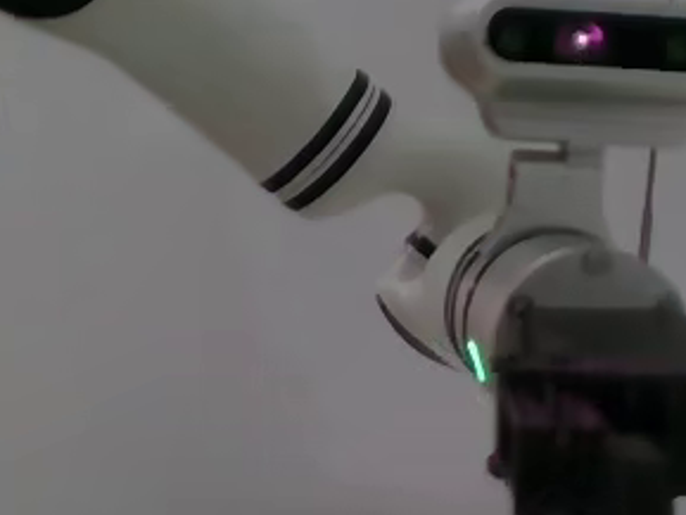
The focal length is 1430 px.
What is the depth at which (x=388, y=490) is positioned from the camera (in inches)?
31.95

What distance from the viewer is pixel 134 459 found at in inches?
32.03

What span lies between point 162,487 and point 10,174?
0.189 metres

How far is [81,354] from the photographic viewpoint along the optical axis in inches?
31.72

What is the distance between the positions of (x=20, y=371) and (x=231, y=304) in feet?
0.386

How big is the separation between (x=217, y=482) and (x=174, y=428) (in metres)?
0.038

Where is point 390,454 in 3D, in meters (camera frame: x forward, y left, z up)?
(0.809, -0.027, -0.109)

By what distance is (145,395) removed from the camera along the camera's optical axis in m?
0.808

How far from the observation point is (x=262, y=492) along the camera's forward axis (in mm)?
814

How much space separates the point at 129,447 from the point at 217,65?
366mm

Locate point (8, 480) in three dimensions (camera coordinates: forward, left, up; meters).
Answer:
(0.817, 0.179, -0.119)

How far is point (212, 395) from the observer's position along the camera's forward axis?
80.7 centimetres

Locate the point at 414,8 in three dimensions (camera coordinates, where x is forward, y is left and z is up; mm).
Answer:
(773, -38, 135)

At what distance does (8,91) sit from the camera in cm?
78.6

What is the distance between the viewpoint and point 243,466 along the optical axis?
0.812 meters

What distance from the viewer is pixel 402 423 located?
80.6cm
